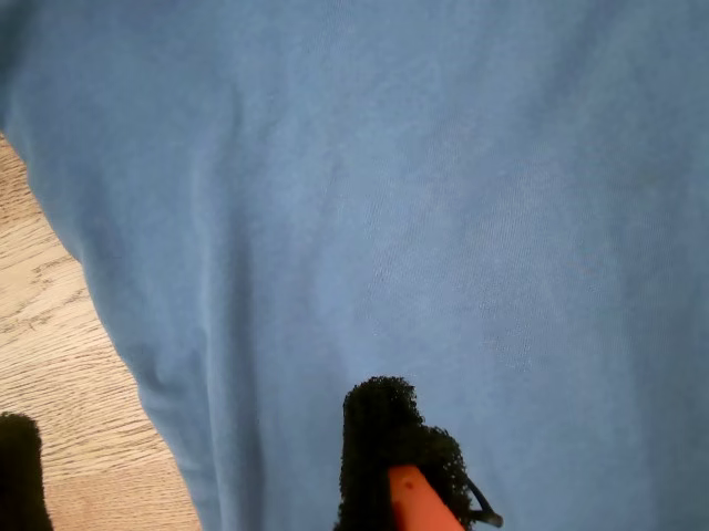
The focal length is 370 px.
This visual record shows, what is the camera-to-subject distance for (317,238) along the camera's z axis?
172mm

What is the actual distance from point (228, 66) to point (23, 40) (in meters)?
0.097

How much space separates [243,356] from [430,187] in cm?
11.8

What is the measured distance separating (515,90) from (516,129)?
1.5 centimetres

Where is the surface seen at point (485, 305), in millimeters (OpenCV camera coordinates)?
(72, 18, 168)

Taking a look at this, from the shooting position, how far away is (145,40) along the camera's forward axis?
6.42 inches

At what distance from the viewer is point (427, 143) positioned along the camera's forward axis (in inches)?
6.23

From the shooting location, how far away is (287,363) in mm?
184

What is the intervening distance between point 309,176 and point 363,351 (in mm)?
85

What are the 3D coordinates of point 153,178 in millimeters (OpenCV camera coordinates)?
(-79, -40, 176)

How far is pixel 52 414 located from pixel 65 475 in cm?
3.8

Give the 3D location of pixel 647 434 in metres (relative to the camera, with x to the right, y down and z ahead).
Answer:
(0.148, 0.077, 0.169)

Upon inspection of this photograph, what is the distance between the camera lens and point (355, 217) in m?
0.169

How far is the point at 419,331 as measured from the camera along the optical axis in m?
0.174

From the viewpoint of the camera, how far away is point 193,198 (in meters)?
0.175

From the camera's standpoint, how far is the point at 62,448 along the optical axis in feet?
0.684

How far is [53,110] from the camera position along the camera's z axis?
0.174m

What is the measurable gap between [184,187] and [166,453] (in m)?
0.140
